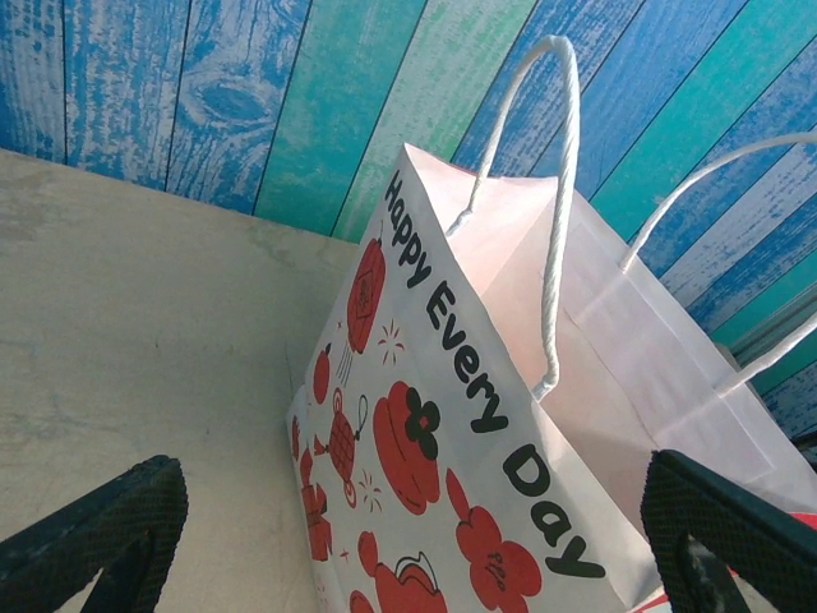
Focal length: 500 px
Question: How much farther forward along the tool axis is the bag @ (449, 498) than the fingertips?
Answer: 6.9 cm along the approach axis.

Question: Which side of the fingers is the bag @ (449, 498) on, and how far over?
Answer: It comes to 1.4 cm to the right.

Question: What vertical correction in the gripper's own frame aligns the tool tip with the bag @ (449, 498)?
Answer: Move 8.2 cm down.

